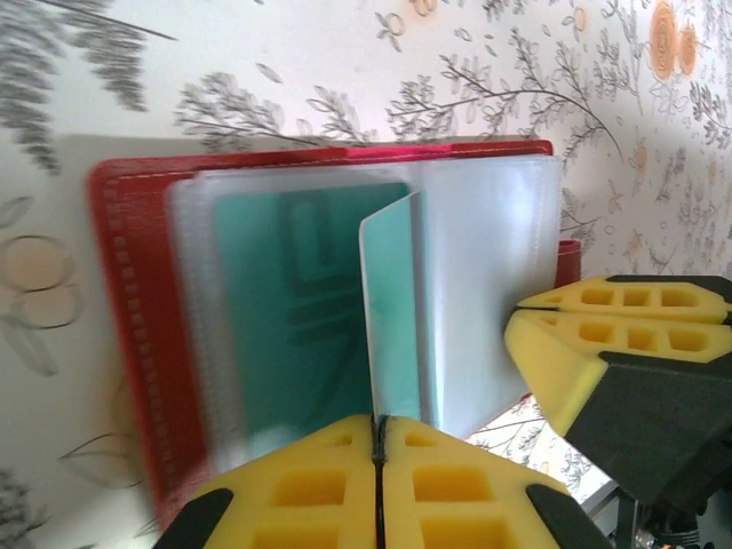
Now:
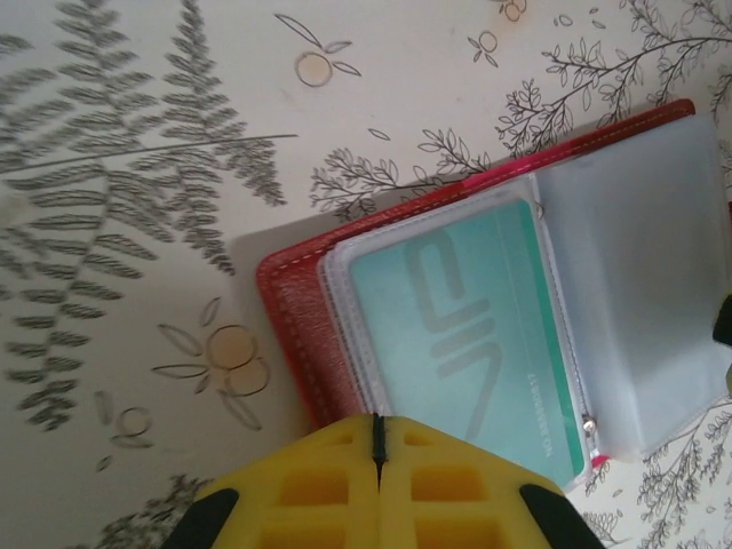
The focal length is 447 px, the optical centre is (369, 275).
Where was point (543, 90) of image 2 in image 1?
[436, 91]
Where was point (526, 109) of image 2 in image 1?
[418, 102]
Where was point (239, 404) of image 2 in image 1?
[31, 338]
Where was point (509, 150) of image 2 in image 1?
[395, 135]
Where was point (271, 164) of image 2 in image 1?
[136, 59]
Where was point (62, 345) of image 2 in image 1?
out of view
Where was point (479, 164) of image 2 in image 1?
[365, 139]
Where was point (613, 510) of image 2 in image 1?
hidden
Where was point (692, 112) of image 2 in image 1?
[550, 154]
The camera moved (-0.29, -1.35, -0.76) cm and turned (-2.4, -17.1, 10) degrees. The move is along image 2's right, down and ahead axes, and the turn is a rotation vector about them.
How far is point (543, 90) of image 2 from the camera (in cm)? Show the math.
Same point in image 1: (436, 91)
Lens distortion: small
Corrected for the turn = (436, 91) rotated by (2.4, 17.1, -10) degrees = (545, 30)
Disparity in y = 30 - 90 = -60 px
Pixels from centre = 30 - 275 = -245 px
Depth = (focal length · move down - pixels from centre · move ahead) / disparity = (447 · (-1.35) - (-245) · (-0.76)) / (-60) = (-603.45 - 186.2) / (-60) = -789.65 / (-60) = 13.2 cm
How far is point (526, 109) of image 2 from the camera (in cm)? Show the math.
Same point in image 1: (418, 102)
Lens distortion: small
Corrected for the turn = (418, 102) rotated by (2.4, 17.1, -10) degrees = (527, 48)
Disparity in y = 48 - 109 = -61 px
Pixels from centre = 48 - 275 = -227 px
Depth = (focal length · move down - pixels from centre · move ahead) / disparity = (447 · (-1.35) - (-227) · (-0.76)) / (-61) = (-603.45 - 172.52) / (-61) = -775.97 / (-61) = 12.7 cm
